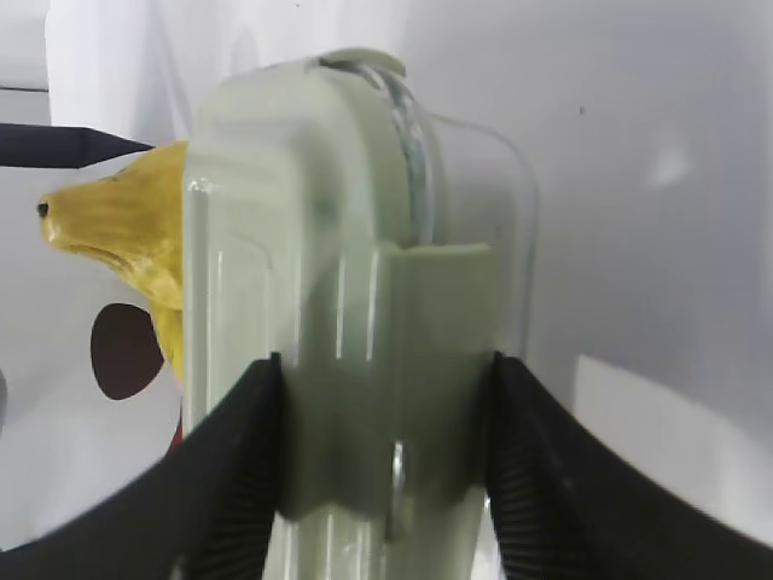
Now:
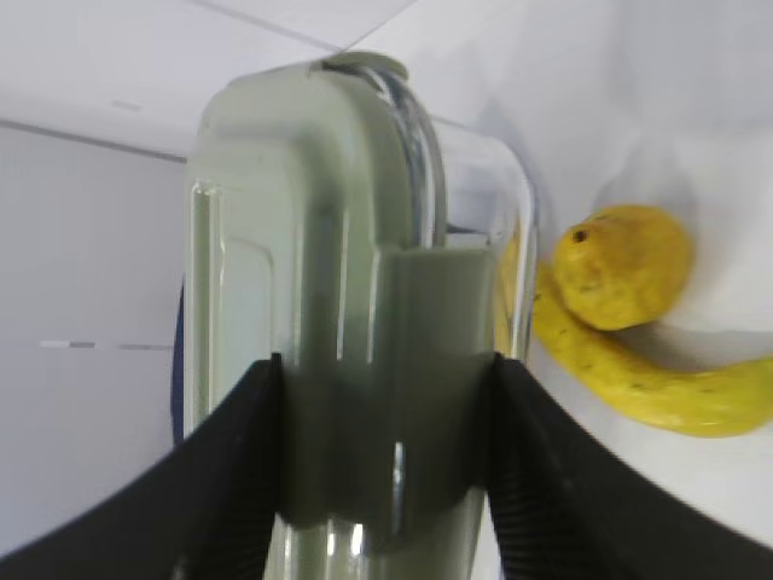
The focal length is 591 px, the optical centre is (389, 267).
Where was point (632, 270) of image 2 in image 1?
[149, 241]
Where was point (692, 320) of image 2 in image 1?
hidden
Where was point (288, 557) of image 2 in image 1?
moved
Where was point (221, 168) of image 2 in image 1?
moved
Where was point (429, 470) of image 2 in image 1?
moved
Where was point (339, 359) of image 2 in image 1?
moved
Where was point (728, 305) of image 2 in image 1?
hidden
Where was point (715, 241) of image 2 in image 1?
hidden
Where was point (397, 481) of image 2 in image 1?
moved
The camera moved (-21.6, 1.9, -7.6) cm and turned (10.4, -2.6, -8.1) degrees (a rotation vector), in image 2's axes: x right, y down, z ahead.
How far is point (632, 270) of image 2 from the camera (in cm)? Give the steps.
Same point in image 1: (149, 241)
Lens distortion: small
With the camera's turn undone = (149, 241) rotated by (-10.4, 2.6, 8.1) degrees = (177, 317)
Shift in x = 177 − 632 = -455 px
Pixels from centre = 177 − 389 = -212 px
Depth = (focal length × move right − pixels from centre × move ahead) ÷ shift = (591 × (-21.6) − (-212) × (-7.6)) ÷ (-455) = (-12765.6 − 1611.2) ÷ (-455) = -14376.8 ÷ (-455) = 31.6 cm
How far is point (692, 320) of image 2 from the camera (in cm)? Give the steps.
Same point in image 1: hidden, so can't triangulate
Depth ≈ 34.5 cm
